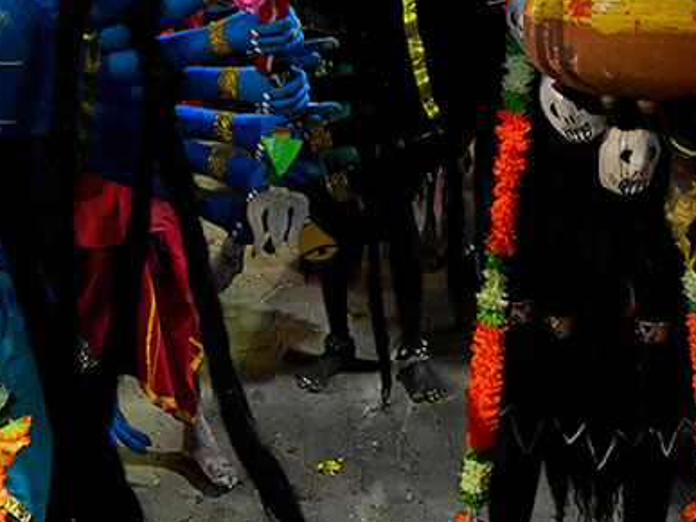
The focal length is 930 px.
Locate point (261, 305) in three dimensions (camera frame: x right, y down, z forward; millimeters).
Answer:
(-526, 242, 5550)

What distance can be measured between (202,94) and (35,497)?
0.99 meters

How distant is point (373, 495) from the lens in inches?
142

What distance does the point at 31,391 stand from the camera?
2.11 metres

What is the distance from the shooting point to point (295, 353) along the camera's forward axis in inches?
190

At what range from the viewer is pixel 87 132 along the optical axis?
2206 mm

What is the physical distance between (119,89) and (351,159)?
98 centimetres

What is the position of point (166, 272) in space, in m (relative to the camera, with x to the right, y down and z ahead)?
(-0.59, 0.03, 3.00)

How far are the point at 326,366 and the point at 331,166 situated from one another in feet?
5.65

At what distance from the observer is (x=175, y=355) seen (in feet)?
9.86

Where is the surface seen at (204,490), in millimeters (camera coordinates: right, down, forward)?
(-561, 848, 3650)

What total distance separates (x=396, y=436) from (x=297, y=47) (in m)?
2.17

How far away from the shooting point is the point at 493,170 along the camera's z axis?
8.46 ft

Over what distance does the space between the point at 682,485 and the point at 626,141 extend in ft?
6.53

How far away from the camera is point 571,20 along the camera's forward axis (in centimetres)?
124

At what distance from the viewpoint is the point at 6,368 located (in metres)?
2.07

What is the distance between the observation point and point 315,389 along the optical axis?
4434 mm
